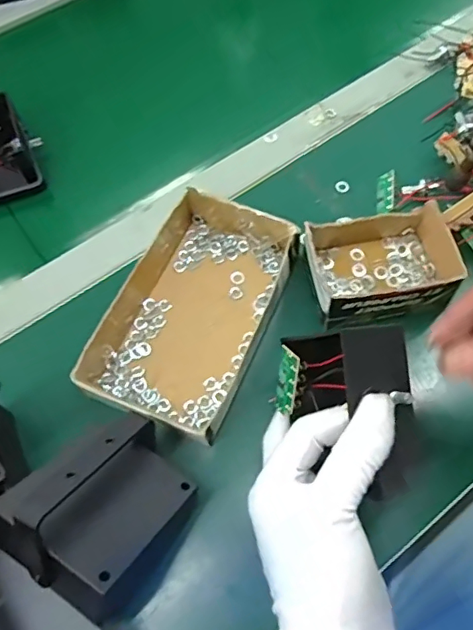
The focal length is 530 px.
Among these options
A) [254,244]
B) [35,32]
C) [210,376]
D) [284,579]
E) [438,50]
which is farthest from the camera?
[35,32]

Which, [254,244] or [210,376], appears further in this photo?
[254,244]

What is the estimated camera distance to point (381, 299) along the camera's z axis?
1.211ft

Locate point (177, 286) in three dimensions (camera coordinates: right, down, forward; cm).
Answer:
(-4.6, -2.2, 43.1)

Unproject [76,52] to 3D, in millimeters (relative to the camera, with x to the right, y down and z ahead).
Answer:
(-192, -318, 677)

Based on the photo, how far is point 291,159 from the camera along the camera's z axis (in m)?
0.478

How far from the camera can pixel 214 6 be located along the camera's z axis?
75.4cm

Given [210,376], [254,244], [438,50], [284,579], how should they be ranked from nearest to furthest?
[284,579]
[210,376]
[254,244]
[438,50]

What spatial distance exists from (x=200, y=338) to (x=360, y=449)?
18.4 cm

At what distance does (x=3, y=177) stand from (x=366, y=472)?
0.436m

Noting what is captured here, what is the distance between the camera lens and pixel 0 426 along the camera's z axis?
362 millimetres

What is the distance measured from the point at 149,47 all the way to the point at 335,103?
32.1 cm

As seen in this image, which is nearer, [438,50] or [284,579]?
[284,579]

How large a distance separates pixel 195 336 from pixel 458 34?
418 mm

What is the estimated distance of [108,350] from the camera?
411mm

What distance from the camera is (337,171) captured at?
0.477 m

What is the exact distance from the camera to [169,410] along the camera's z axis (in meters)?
0.386

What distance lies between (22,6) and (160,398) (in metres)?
0.488

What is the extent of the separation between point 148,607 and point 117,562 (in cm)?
6.7

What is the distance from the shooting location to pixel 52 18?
637 millimetres

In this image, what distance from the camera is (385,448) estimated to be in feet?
0.840

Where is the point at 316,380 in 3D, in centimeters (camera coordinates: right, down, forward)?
(5.3, 4.4, 34.7)
